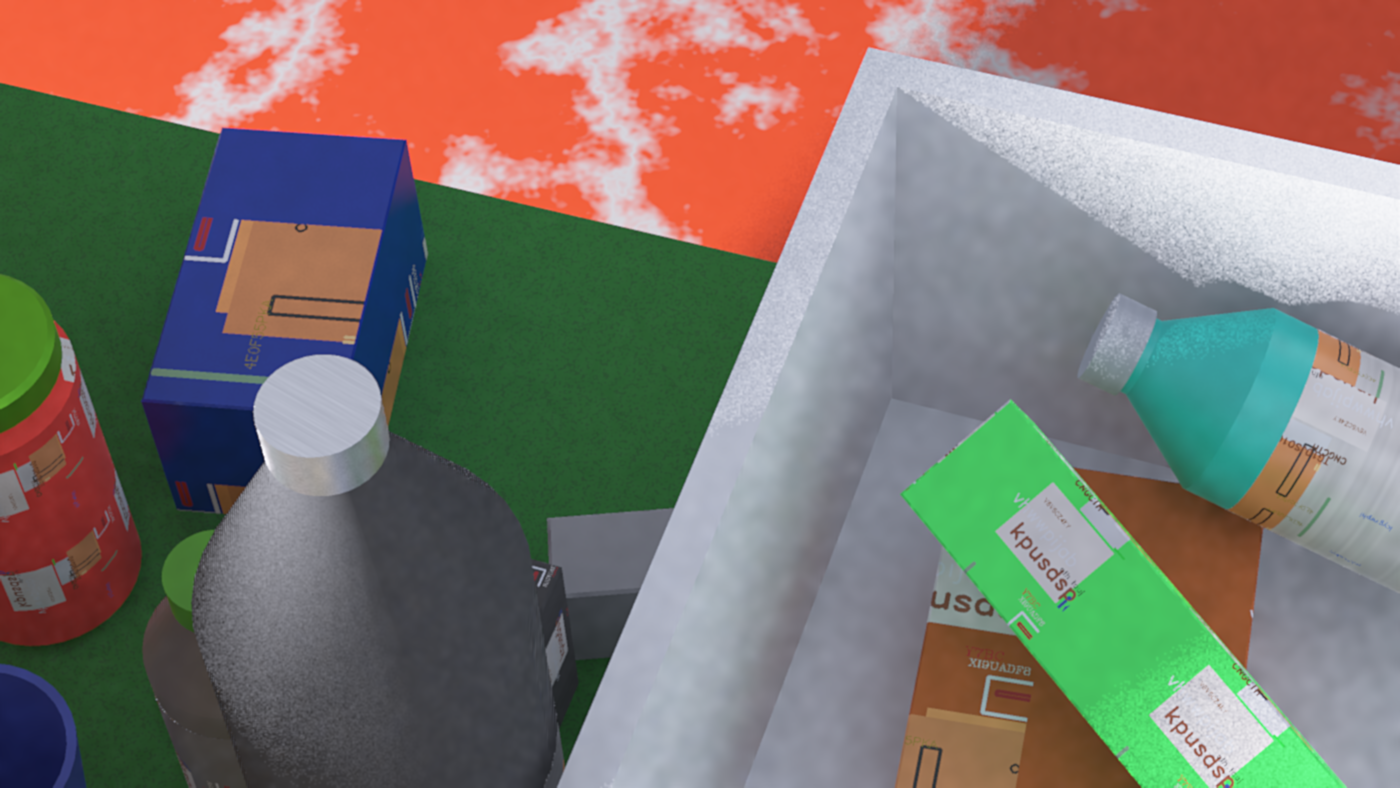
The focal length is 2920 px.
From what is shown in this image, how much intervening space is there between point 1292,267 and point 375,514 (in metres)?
0.36

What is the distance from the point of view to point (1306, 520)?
90.9 cm

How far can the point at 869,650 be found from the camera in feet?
3.28

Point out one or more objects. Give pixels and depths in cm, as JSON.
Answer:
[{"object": "bottle", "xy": [1267, 423], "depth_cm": 89.8}]

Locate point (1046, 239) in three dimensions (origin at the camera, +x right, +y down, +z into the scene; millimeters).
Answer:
(114, -51, 963)

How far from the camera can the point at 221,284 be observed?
102.4 centimetres

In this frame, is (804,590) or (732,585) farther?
(804,590)

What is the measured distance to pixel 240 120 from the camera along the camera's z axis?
2.07 m

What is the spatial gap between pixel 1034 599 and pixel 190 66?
1.35m

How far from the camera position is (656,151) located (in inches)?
80.12

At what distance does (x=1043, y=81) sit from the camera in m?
2.06

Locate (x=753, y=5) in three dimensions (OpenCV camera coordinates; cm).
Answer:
(3.9, -28.2, 211.5)

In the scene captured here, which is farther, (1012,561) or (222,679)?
(1012,561)

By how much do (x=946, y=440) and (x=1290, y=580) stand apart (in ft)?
0.43

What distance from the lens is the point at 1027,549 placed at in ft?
2.87

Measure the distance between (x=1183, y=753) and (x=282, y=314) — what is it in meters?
0.36

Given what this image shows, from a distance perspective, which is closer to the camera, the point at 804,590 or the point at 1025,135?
the point at 1025,135

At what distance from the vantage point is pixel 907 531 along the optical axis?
1028 mm
